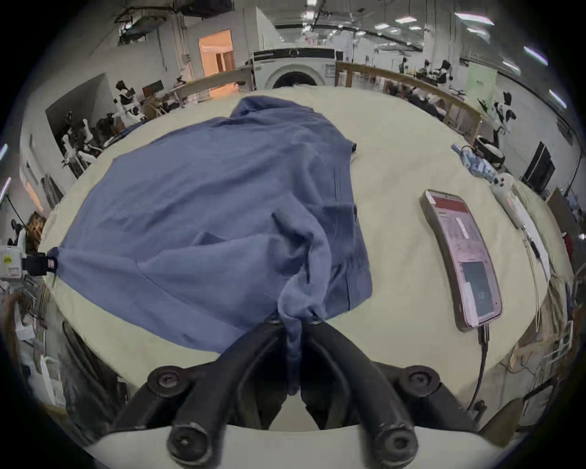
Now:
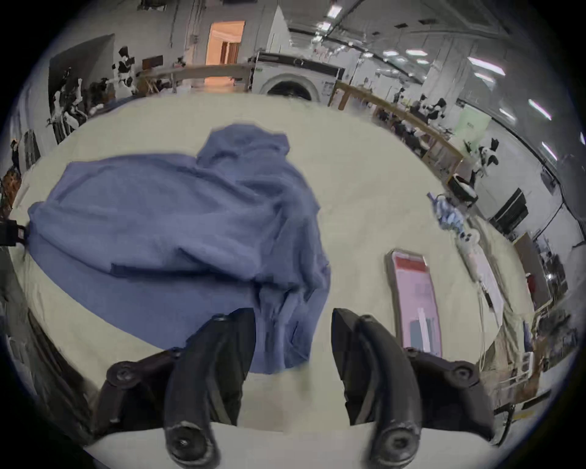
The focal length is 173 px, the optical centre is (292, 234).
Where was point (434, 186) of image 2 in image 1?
[457, 140]
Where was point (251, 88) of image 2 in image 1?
[256, 88]
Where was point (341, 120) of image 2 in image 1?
[350, 94]
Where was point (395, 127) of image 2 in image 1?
[408, 98]
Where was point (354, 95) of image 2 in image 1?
[358, 72]
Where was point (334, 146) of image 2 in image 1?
[347, 113]
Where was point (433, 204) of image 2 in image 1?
[460, 156]
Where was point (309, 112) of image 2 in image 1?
[316, 93]
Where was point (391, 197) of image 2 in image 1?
[414, 148]
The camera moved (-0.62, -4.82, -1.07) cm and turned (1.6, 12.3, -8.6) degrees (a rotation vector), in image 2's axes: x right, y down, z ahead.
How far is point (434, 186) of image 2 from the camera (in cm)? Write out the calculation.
Same point in image 1: (457, 140)
Lens distortion: too large to triangulate
Estimated depth ≈ 46.7 cm
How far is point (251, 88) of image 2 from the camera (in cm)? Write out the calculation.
Same point in image 1: (256, 88)
Lens distortion: too large to triangulate
Estimated depth ≈ 96.7 cm
